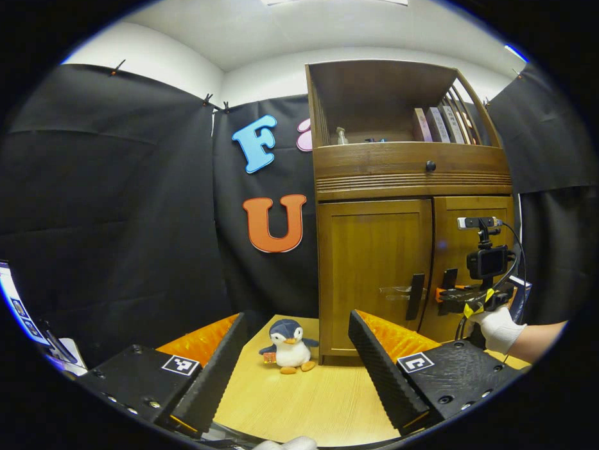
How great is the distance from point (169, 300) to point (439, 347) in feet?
2.77

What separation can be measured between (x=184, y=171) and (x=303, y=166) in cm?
53.3

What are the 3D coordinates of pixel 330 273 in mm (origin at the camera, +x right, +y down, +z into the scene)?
(74, 129, 465)

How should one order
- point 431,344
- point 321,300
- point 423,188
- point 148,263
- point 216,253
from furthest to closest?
point 216,253 → point 148,263 → point 321,300 → point 423,188 → point 431,344

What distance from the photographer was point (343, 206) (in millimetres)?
445

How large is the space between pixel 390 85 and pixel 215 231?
1026 mm

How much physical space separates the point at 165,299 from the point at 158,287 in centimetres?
6.3

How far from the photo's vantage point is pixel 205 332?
10.7 cm

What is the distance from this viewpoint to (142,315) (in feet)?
1.67

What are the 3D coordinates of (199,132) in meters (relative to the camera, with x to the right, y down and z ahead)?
(-0.477, -0.503, 0.808)

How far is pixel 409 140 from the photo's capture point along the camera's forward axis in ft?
2.36

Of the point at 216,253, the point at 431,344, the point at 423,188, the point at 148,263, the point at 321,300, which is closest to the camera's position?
the point at 431,344

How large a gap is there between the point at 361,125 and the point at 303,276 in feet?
2.67

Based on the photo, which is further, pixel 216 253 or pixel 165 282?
pixel 216 253

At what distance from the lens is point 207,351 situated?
0.284ft

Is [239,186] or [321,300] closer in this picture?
[321,300]

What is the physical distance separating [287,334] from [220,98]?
178.1 centimetres

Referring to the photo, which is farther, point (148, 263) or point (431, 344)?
point (148, 263)

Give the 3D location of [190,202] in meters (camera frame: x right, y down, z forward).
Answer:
(-0.461, -0.106, 0.777)

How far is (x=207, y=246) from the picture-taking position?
0.85 meters

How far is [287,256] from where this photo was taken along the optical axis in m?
0.94

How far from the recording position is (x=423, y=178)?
1.307 ft

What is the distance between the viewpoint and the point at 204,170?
0.84 meters
